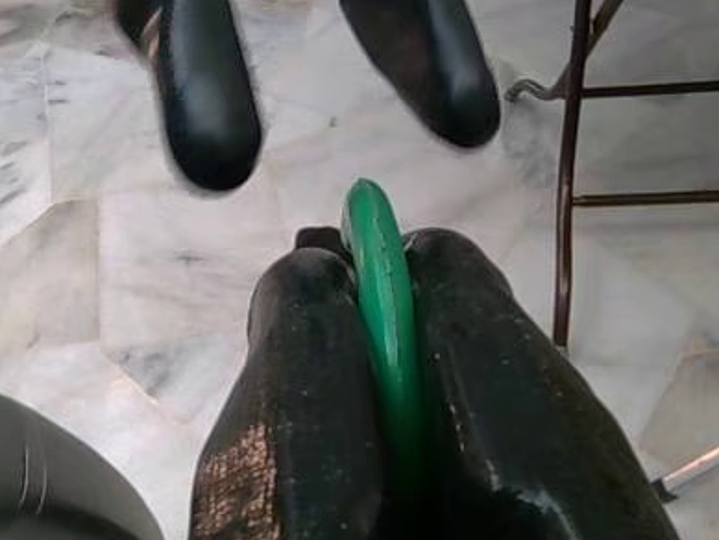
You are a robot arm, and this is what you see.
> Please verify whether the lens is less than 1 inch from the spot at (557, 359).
Nope
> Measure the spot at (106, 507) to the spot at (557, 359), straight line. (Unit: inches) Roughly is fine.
13
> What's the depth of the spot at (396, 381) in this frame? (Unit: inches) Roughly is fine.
3
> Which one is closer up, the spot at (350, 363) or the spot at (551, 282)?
spot at (350, 363)
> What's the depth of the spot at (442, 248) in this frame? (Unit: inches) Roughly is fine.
3
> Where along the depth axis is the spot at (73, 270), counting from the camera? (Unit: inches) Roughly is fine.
48
